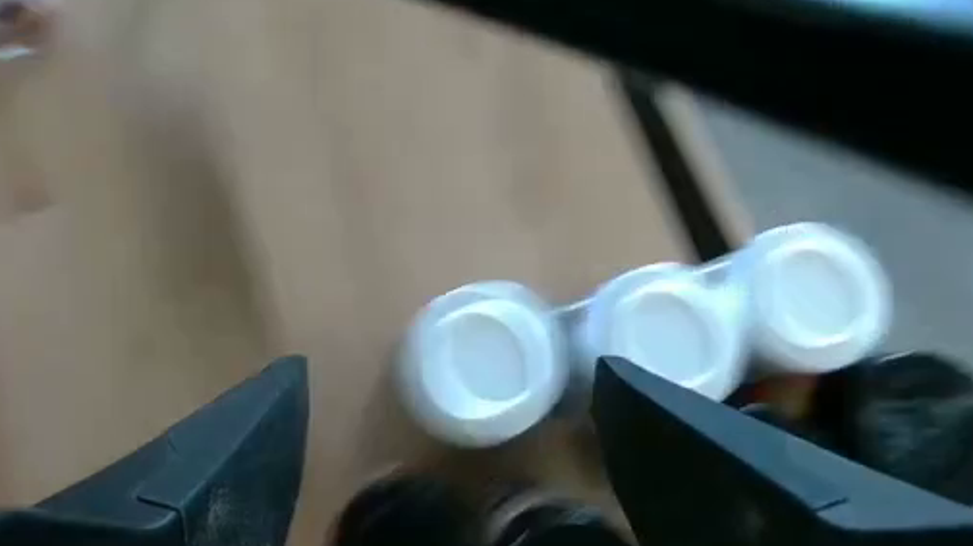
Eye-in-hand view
Prompt: If you tore the picture into two strips with a vertical tear separating the white-lidded jar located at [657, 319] from the white lid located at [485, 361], which strip would the white lid be on, the right or left strip?
Response: Left

Prompt: Knock the white lid into the white-lidded jar: which way does the white-lidded jar go on camera, left or right?
Response: Right

